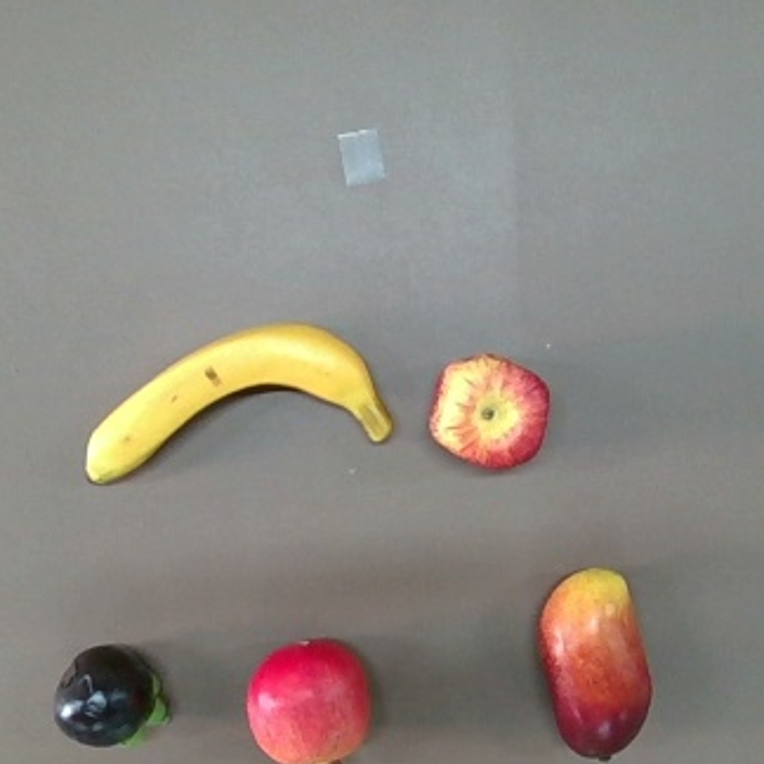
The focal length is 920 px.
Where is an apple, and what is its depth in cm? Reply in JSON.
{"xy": [486, 420], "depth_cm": 51.7}
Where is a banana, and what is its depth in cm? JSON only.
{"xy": [298, 357], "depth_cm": 53.7}
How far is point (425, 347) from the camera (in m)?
0.569
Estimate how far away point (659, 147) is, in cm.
54.5
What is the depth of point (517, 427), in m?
0.518
